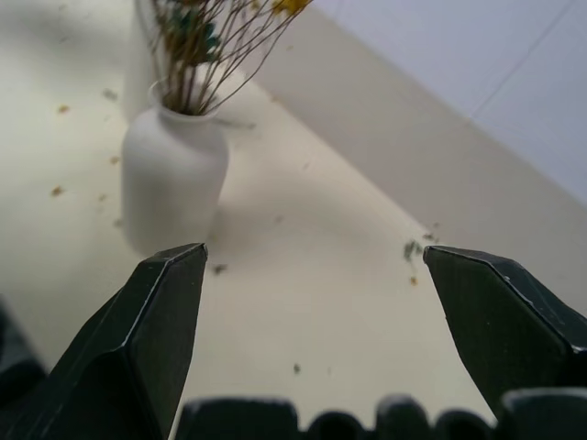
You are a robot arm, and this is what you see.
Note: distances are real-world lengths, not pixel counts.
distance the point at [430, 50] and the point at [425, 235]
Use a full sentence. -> The vector from the point at [430, 50] to the point at [425, 235] has a length of 37.8 centimetres.
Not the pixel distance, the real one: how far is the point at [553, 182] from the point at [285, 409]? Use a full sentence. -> Going straight from the point at [553, 182] to the point at [285, 409] covers 74.0 centimetres.
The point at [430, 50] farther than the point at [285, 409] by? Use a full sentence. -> How much farther the point at [430, 50] is than the point at [285, 409] from the camera: 60.2 centimetres.
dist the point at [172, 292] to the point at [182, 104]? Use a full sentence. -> The vector from the point at [172, 292] to the point at [182, 104] has a length of 20.6 centimetres.
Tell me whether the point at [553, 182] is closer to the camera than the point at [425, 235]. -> No
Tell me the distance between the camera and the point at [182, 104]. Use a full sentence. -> The distance from the camera to the point at [182, 104] is 25.1 centimetres.
